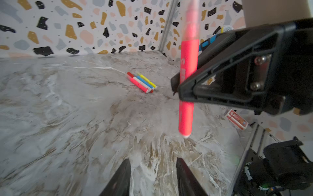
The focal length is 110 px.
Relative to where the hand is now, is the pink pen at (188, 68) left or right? right
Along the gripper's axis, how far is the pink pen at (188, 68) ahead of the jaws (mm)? 41
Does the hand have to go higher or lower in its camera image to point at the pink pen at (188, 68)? up
